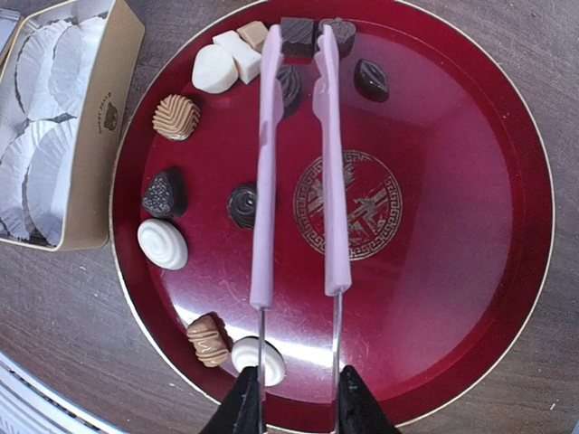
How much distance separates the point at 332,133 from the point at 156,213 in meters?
0.124

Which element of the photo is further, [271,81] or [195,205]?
[195,205]

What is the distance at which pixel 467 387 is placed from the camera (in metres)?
0.161

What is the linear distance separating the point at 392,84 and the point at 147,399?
0.980 feet

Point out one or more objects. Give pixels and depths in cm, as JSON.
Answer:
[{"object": "red tray", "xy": [452, 226], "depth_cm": 19.0}, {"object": "chocolate", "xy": [169, 116], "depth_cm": 17.8}]

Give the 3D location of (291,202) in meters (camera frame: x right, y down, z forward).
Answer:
(-0.001, -0.008, 0.192)

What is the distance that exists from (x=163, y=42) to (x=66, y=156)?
0.118 metres

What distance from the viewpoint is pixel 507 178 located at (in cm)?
19.1

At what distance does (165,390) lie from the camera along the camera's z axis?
192 millimetres

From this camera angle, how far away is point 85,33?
0.193 metres

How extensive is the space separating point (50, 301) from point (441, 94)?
0.354m

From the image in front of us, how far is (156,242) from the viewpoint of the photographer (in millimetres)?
179

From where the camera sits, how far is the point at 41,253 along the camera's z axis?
19.9cm

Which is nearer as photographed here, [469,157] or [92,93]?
[92,93]

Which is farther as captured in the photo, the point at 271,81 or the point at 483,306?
the point at 483,306

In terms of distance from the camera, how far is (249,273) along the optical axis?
7.52 inches

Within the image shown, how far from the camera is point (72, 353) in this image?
0.639 ft

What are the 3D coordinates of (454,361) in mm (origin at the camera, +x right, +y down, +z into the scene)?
(116, 106, 184)
